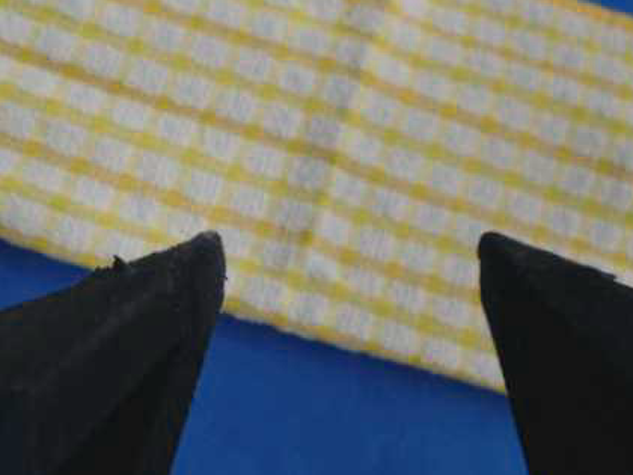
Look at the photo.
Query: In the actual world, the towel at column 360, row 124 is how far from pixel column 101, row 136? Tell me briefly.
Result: Just about 3.0 in.
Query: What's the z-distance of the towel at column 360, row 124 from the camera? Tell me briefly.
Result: Maybe 11.4 in.
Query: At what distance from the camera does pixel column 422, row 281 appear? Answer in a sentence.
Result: Pixel column 422, row 281 sits about 11.1 in away.
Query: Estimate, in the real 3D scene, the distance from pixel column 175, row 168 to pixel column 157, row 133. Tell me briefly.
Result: Close to 0.5 in.
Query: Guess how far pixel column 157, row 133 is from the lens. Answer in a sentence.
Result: Pixel column 157, row 133 sits about 11.0 in away.
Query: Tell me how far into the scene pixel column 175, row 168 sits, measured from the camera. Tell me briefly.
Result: Estimated at 11.0 in.
